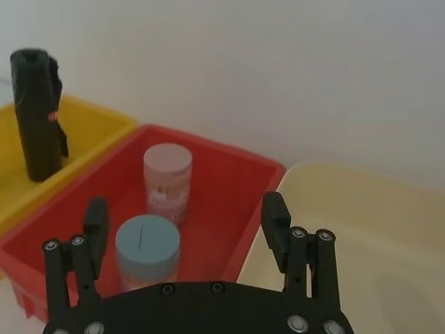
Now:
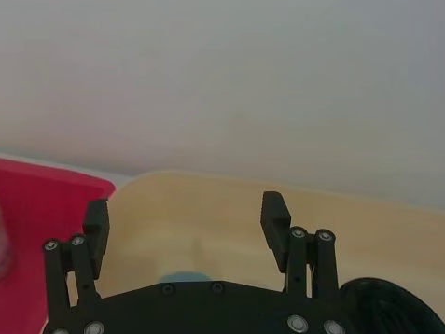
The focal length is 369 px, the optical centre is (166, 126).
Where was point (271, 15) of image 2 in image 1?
out of view
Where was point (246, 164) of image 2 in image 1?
[396, 177]
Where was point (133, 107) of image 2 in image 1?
[296, 109]
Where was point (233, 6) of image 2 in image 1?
[417, 27]
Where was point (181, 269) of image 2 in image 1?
hidden
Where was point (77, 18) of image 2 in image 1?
[267, 26]
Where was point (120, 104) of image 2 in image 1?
[284, 105]
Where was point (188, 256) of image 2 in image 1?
[338, 243]
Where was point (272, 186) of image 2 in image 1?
[436, 191]
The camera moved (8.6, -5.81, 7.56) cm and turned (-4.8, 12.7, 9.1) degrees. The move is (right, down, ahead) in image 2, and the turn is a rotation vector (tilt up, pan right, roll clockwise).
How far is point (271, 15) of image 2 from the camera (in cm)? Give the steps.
In image 1: out of view, so can't triangulate
Depth by eye ≈ 31.9 cm
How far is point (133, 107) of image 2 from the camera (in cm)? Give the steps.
In image 1: (296, 109)
Lens distortion: small
With the camera's turn undone = (296, 109) rotated by (4.8, -12.7, -9.1) degrees = (204, 66)
Disparity in x = 204 - 133 = 71 px
Pixels from centre = 204 - 166 = 38 px
Depth = (focal length * move right - pixels from centre * move ahead) / disparity = (369 * 8.6 - 38 * 7.56) / 71 = (3173.4 - 287.28) / 71 = 2886.12 / 71 = 40.6 cm
